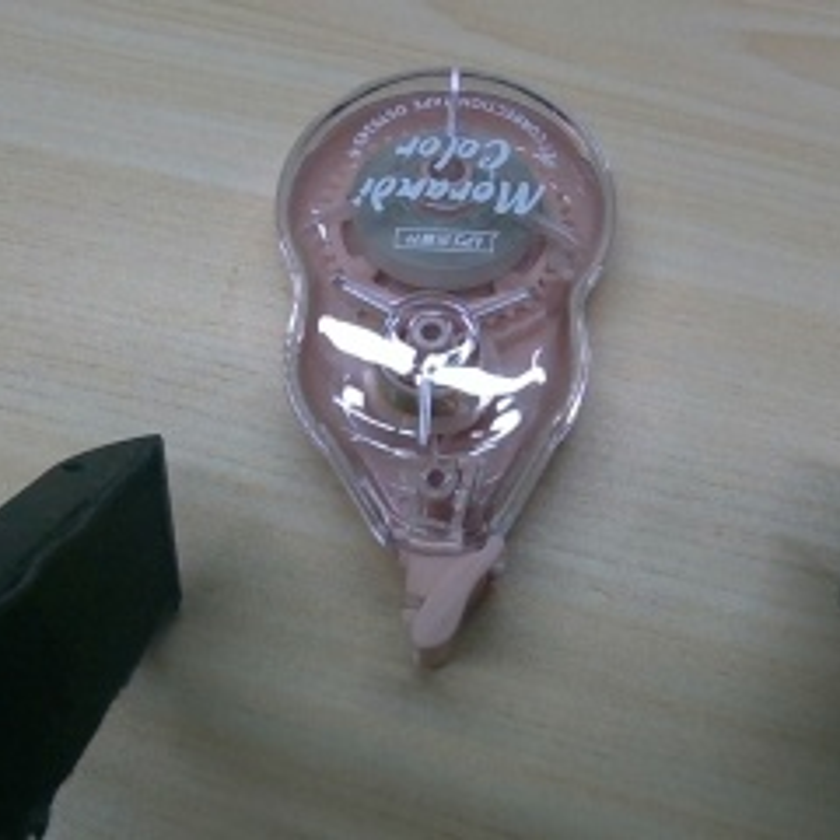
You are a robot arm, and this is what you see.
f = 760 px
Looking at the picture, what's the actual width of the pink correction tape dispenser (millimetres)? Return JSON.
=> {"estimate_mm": 42}
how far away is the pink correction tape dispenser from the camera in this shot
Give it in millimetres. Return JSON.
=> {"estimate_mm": 115}
